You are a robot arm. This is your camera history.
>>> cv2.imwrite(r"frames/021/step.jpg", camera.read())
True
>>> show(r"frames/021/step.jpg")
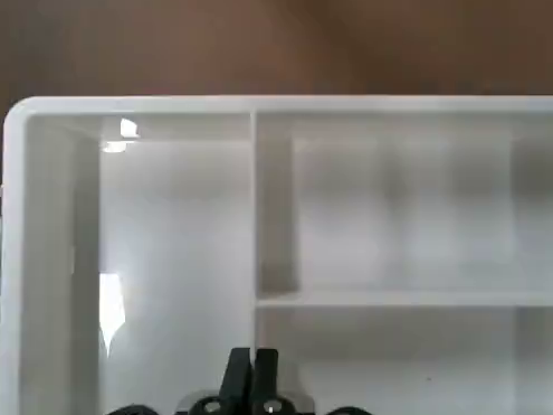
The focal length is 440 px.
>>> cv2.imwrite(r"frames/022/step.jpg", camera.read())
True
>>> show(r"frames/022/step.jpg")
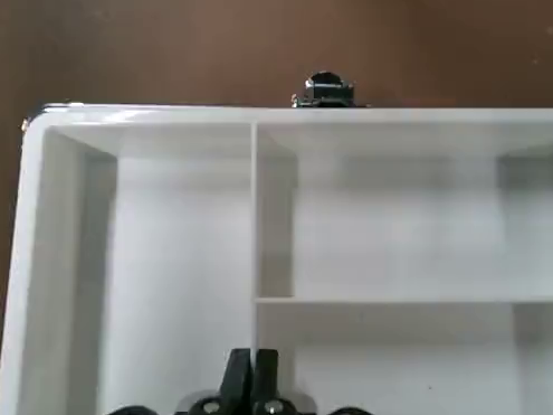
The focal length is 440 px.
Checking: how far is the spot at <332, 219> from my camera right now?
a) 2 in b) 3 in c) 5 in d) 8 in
d

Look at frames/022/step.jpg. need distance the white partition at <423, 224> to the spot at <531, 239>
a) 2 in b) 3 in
a

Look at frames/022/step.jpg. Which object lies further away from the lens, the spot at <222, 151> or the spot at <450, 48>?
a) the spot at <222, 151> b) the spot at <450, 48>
b

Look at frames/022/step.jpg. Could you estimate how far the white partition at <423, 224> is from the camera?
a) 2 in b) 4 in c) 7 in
c

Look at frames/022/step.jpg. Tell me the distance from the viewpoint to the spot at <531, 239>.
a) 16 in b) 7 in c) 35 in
b

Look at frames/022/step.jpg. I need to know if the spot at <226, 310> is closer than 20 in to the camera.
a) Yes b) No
a

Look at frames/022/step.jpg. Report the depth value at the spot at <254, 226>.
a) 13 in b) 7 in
b

